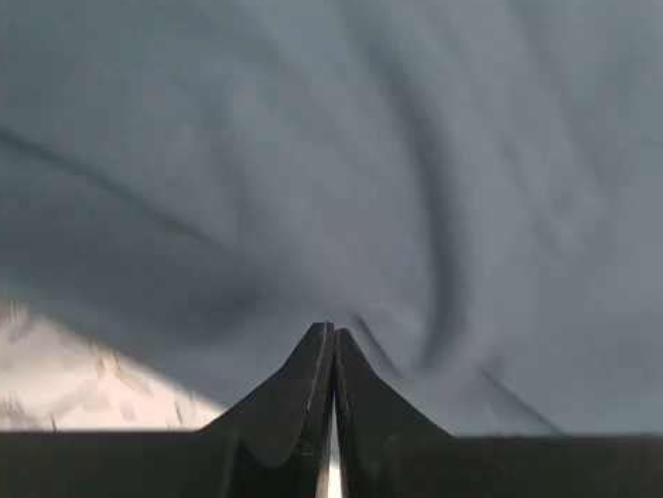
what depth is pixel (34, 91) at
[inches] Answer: 5.5 inches.
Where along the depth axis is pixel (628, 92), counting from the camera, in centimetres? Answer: 19.9 centimetres.
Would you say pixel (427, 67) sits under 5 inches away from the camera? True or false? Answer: False.
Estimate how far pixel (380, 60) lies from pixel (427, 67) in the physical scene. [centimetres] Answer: 1.6 centimetres.
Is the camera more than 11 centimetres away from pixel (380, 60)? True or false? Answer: True.
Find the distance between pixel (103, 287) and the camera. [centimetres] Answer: 16.3 centimetres.
